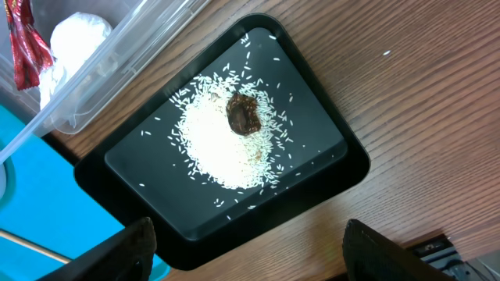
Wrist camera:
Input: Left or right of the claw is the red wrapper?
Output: left
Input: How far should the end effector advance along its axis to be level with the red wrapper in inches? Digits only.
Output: 6.7
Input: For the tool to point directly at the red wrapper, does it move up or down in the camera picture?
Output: up
